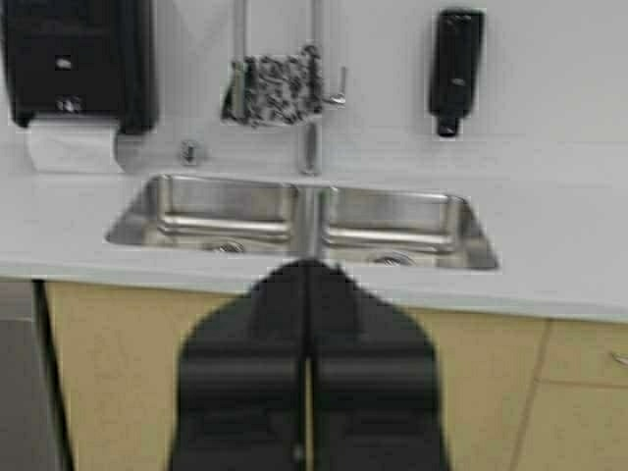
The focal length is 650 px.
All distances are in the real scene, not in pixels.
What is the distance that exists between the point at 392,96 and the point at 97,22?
63.5 cm

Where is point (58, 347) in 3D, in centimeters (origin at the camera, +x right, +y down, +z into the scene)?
(-46.8, 17.1, 118.2)

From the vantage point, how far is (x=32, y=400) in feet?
4.038

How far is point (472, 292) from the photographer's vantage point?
1.056m

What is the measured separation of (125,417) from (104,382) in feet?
0.295

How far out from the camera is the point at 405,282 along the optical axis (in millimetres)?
1074

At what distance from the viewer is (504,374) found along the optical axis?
1145 mm

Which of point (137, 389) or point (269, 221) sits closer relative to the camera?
point (137, 389)

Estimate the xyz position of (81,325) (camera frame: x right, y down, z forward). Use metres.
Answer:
(-0.414, 0.126, 1.152)

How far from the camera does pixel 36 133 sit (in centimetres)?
136.2

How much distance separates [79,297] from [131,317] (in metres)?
0.094

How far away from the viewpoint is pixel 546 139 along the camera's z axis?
4.906 feet

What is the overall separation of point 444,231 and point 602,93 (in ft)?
1.521

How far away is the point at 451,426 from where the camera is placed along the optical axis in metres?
1.198

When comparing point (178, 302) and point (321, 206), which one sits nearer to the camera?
point (178, 302)

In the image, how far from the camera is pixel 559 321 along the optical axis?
1.091 m

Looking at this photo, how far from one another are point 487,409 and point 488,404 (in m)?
0.011

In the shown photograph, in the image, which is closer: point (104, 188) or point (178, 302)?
point (178, 302)

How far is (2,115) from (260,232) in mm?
678

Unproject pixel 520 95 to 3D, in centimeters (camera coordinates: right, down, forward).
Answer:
(45.6, -35.4, 145.6)

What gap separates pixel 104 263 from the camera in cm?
107.3
